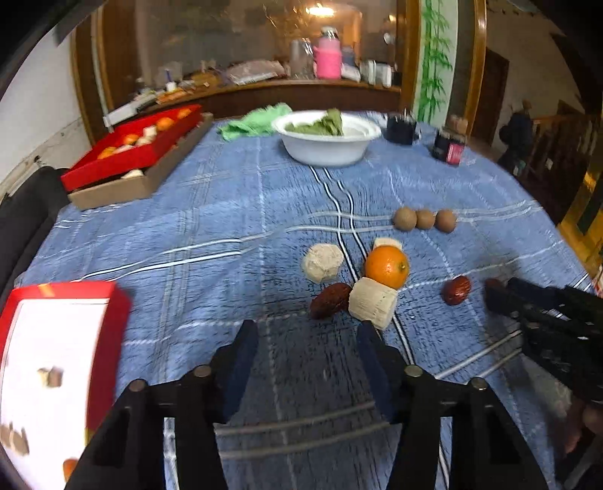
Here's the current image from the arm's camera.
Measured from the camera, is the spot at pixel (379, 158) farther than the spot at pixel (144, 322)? yep
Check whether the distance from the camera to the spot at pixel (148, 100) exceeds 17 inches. yep
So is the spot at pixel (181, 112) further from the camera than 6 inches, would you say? yep
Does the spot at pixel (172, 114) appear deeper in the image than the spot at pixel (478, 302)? yep
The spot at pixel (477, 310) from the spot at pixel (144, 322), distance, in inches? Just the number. 10
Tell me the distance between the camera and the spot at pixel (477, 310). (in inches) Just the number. 6
